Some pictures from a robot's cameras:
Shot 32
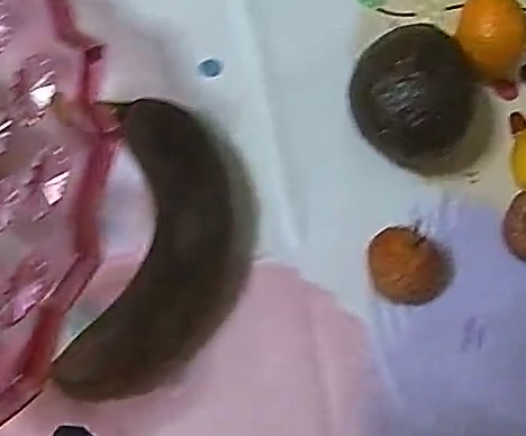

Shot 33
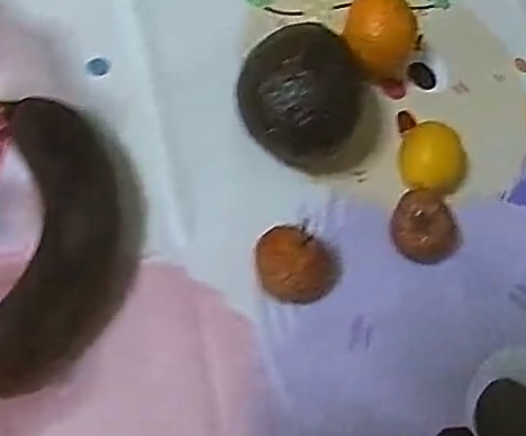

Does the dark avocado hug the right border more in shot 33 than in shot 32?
no
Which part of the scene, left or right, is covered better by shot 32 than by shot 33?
left
